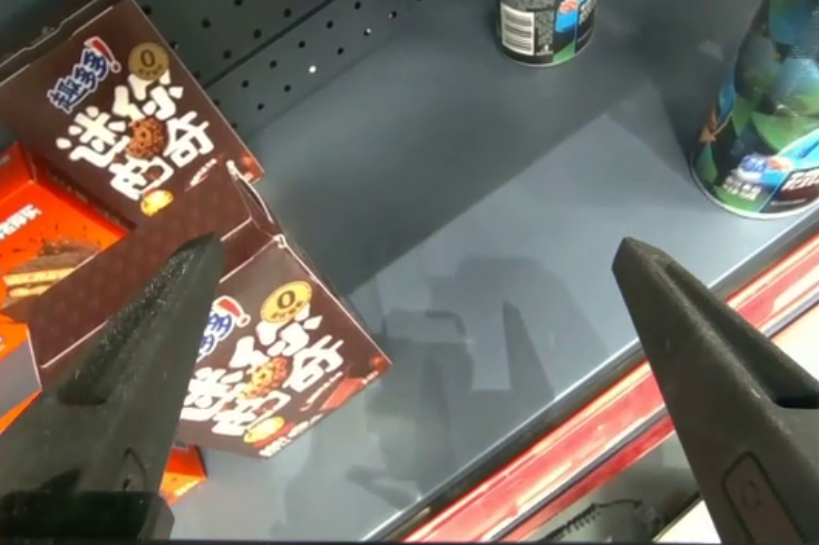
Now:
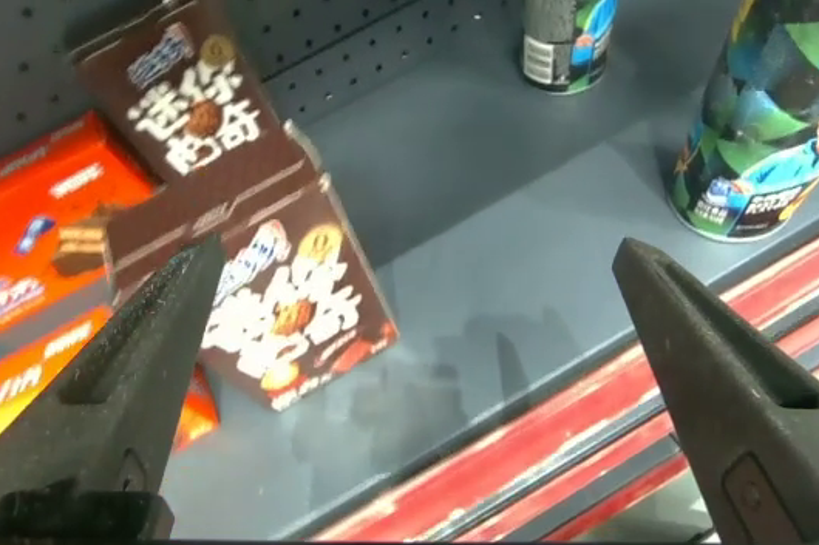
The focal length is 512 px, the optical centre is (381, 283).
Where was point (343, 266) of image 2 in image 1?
[317, 318]
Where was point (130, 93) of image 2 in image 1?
[56, 120]
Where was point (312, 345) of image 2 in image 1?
[295, 393]
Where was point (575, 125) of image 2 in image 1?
[564, 100]
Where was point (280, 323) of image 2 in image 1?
[254, 383]
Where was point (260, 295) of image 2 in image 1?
[224, 369]
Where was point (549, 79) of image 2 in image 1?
[531, 50]
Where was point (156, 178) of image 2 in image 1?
[104, 207]
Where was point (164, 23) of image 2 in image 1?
[81, 37]
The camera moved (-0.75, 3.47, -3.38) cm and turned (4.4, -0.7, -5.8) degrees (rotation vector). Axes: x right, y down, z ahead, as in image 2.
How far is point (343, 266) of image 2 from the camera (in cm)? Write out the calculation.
In image 1: (317, 318)
Lens distortion: small
Corrected for the turn = (317, 318) rotated by (-4.4, 0.7, 5.8) degrees = (318, 351)
Disparity in y = 351 - 266 = 85 px
Pixels from centre = 351 - 283 = 68 px
Depth = (focal length * move down - pixels from centre * move ahead) / disparity = (512 * 3.47 - 68 * (-3.38)) / 85 = (1776.64 - (-229.84)) / 85 = 2006.48 / 85 = 23.6 cm
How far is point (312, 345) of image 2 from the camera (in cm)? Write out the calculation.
In image 1: (295, 393)
Lens distortion: small
Corrected for the turn = (295, 393) rotated by (-4.4, 0.7, 5.8) degrees = (287, 425)
Disparity in y = 425 - 345 = 80 px
Pixels from centre = 425 - 283 = 142 px
Depth = (focal length * move down - pixels from centre * move ahead) / disparity = (512 * 3.47 - 142 * (-3.38)) / 80 = (1776.64 - (-479.96)) / 80 = 2256.6 / 80 = 28.2 cm
